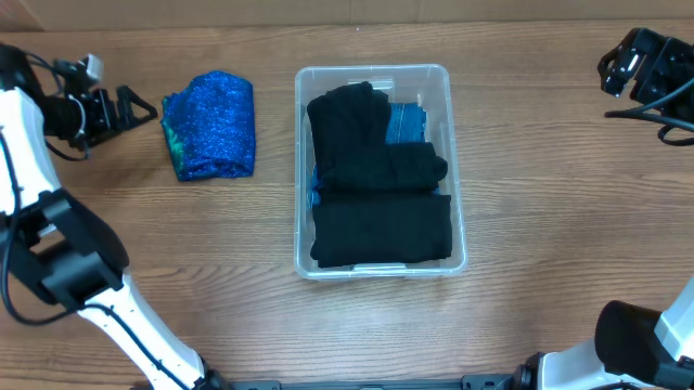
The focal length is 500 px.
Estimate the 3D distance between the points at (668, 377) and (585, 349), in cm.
18.6
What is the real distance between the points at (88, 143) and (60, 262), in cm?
34.2
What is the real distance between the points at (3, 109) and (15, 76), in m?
0.05
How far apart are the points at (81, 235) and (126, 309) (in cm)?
11.3
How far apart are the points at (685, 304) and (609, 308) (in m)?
0.09
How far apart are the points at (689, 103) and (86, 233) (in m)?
0.61
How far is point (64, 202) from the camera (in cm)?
50.1
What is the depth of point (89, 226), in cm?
52.0
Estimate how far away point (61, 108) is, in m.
0.70
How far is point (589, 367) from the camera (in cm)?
55.2
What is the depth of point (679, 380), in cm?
39.3
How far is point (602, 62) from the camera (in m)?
0.56
